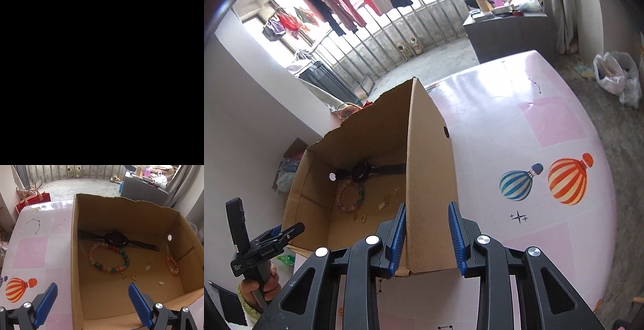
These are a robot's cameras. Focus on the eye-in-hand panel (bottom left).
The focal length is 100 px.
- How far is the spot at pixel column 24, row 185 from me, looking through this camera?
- 84 cm
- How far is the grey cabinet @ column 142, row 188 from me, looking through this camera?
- 97 cm
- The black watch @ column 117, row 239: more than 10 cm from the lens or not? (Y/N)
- Y
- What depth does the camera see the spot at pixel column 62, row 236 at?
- 24 cm
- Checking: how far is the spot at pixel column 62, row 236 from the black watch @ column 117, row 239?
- 13 cm
